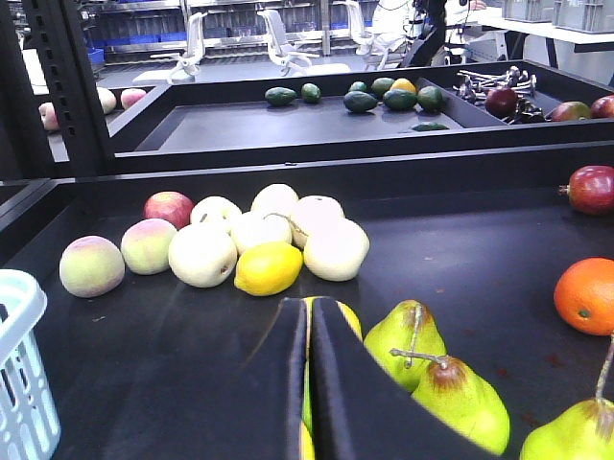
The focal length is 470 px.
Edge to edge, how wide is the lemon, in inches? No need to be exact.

It's about 3 inches across.

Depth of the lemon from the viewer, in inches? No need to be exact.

That's 23 inches.

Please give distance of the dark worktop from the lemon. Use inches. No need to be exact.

About 11 inches apart.

